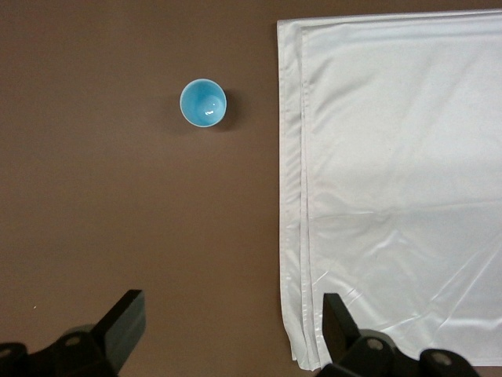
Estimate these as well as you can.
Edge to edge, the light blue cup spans 8 cm.
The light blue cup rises 6 cm from the table.
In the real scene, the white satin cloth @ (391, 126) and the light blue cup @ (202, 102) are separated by 36 cm, point to point.
